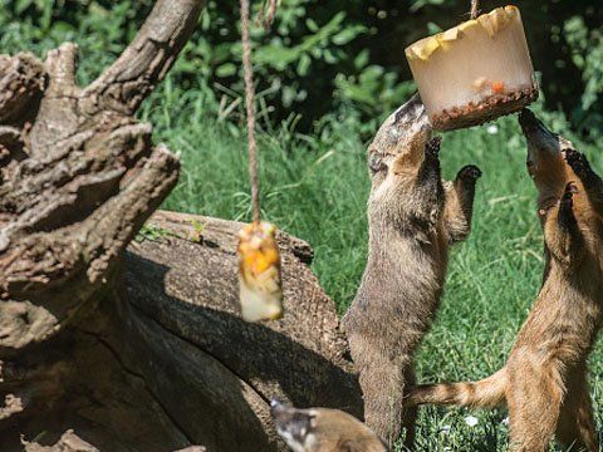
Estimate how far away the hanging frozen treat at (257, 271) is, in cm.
704.7
